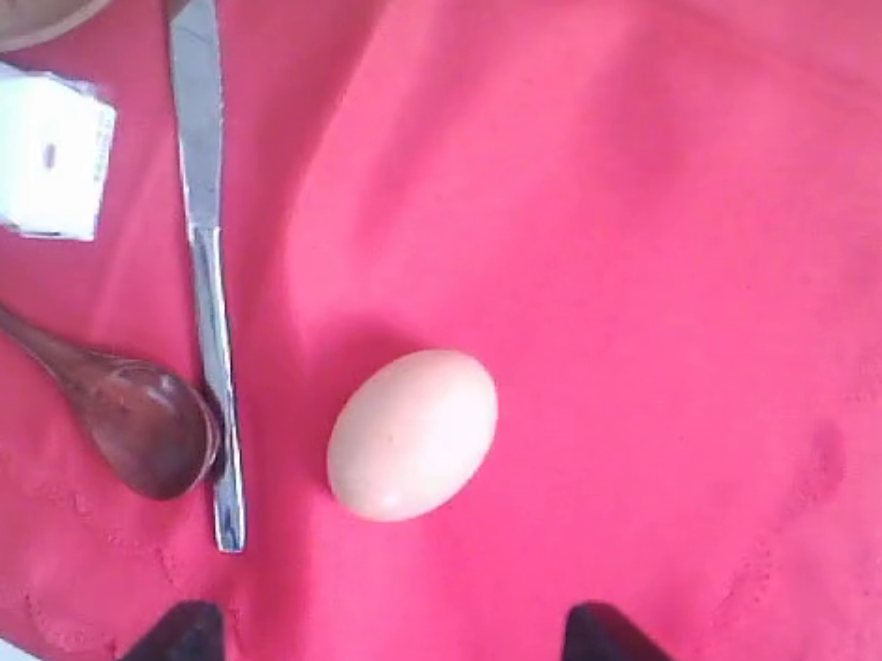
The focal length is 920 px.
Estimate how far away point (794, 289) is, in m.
0.262
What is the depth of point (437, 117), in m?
0.280
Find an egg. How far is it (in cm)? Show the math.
Location: (412, 439)
Endpoints: (344, 505), (483, 366)
Apparent size = √((483 - 344)² + (505 - 366)²) = 197 px
Physical size ≈ 5.7 cm
Distance = focal length · physical size / apparent size = 920 · 5.7 / 197 = 26.6 cm
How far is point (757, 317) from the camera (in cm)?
26.5
